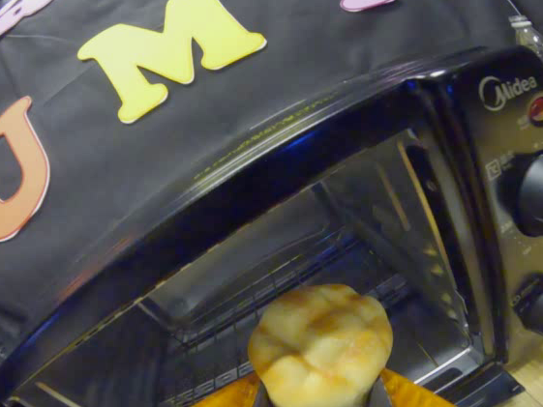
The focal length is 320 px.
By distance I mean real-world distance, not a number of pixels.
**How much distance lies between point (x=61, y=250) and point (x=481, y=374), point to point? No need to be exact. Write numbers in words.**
twenty-nine inches

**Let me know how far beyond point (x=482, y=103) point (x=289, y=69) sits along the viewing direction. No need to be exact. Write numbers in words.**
twenty-one inches

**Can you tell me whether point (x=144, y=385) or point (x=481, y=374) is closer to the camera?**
point (x=481, y=374)

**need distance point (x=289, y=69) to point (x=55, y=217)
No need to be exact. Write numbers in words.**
twenty-four inches

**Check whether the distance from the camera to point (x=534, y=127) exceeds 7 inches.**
no

